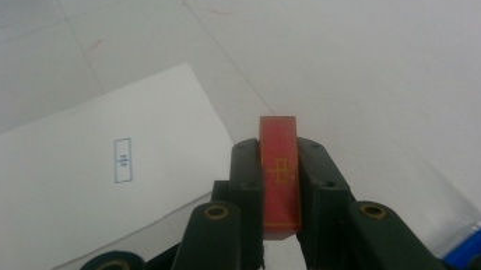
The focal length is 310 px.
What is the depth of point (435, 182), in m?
0.182
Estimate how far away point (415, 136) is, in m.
0.198
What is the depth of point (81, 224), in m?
0.169
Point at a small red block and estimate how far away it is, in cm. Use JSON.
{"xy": [278, 140], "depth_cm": 9.5}
